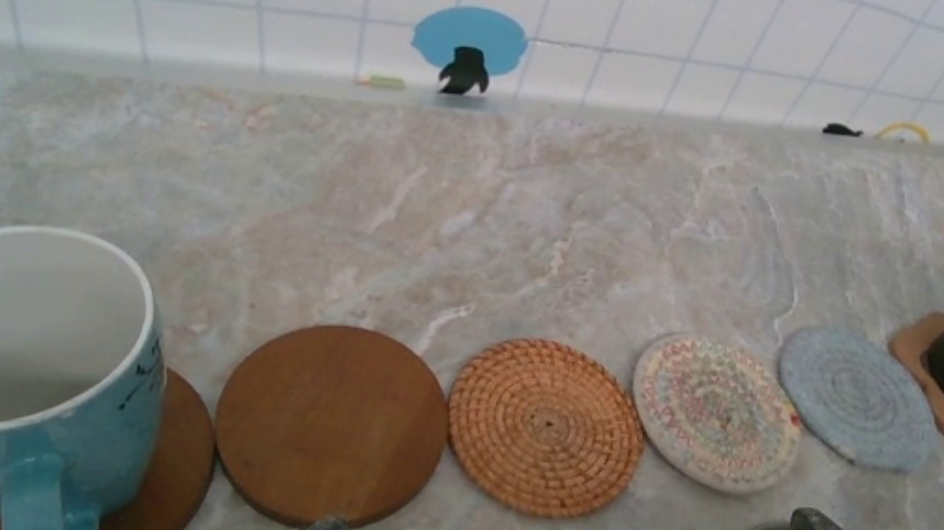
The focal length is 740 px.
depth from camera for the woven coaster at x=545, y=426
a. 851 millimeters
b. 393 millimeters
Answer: b.
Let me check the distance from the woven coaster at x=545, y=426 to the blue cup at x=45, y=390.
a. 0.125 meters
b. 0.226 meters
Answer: b.
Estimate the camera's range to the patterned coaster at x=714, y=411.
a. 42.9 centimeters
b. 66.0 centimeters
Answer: a.
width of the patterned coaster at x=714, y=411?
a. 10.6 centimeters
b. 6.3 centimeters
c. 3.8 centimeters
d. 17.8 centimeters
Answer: a.
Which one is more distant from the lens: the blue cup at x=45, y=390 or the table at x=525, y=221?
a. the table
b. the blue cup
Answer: a.
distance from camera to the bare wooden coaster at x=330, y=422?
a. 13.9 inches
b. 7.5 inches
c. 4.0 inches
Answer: a.
